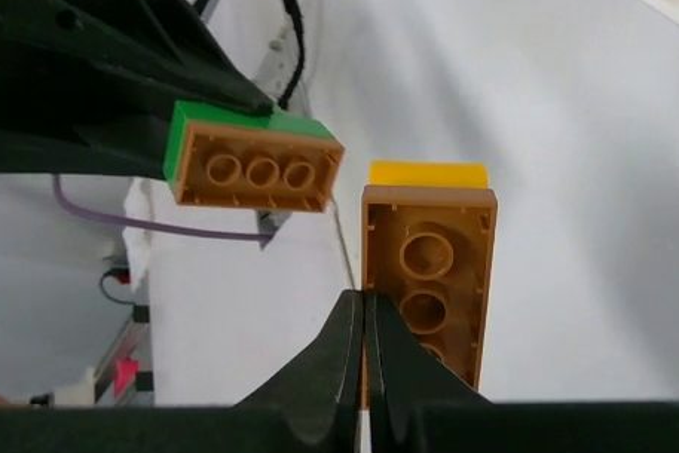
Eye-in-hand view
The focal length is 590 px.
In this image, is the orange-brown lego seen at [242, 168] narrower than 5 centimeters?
Yes.

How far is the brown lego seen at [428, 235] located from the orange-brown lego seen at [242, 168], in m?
Roughly 0.108 meters in a straight line.

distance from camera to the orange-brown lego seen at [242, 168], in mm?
Maybe 221 millimeters.

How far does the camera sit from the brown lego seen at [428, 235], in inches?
Close to 5.3 inches.

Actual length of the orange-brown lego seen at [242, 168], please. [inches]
2.2 inches end to end.

